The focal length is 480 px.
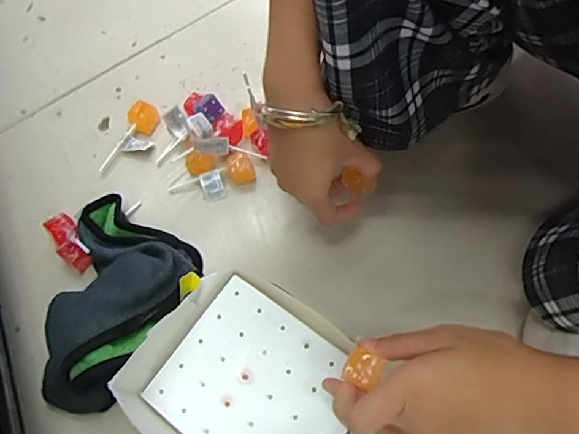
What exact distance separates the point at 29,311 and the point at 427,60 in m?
0.414

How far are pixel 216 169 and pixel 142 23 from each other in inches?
10.02

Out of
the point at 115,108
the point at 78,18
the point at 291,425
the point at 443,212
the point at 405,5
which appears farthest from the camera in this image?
the point at 78,18

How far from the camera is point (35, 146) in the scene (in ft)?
1.772

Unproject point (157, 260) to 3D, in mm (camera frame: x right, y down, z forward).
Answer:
(-116, 39, 420)

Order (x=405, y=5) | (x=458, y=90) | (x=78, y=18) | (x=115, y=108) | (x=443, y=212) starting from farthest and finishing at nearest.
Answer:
(x=78, y=18) > (x=115, y=108) > (x=443, y=212) > (x=458, y=90) > (x=405, y=5)

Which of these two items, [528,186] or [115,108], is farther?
[115,108]

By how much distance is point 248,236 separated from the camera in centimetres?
47.7

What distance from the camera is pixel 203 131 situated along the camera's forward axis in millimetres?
482

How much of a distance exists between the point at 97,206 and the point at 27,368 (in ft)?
0.523

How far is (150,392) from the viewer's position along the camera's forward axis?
38.1 centimetres

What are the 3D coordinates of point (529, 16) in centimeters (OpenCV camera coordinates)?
(17.3, -14.5, 34.4)

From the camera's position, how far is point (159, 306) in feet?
1.342

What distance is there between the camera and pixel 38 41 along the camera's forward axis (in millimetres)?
612

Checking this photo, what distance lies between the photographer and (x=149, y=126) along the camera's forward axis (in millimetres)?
534

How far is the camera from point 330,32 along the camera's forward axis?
0.301m

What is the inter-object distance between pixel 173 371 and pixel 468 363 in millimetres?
231

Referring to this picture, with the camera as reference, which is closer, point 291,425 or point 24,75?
point 291,425

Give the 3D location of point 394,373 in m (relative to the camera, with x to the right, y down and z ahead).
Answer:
(0.062, 0.093, 0.284)

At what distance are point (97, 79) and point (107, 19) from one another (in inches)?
3.82

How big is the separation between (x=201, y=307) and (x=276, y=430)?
0.379 feet

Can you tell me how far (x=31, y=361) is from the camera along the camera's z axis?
435 millimetres

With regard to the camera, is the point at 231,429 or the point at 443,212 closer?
the point at 231,429
